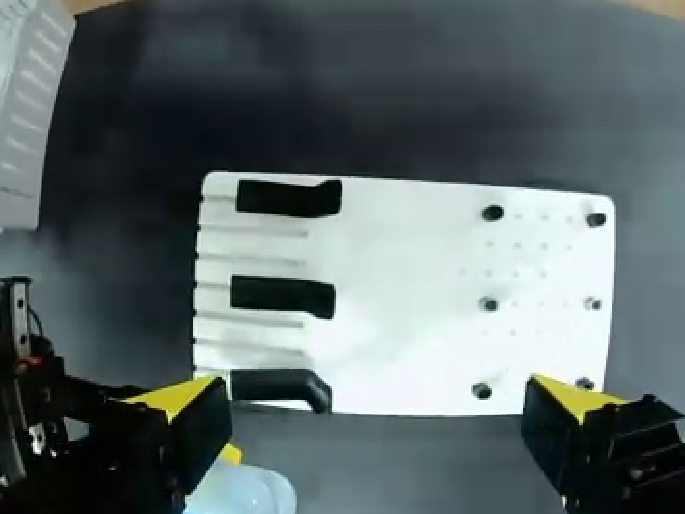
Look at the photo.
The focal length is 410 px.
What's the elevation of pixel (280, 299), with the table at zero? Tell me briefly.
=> Measured up from the table, pixel (280, 299) is at 2.9 cm.
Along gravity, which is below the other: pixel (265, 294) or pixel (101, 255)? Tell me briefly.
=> The one that's lower is pixel (101, 255).
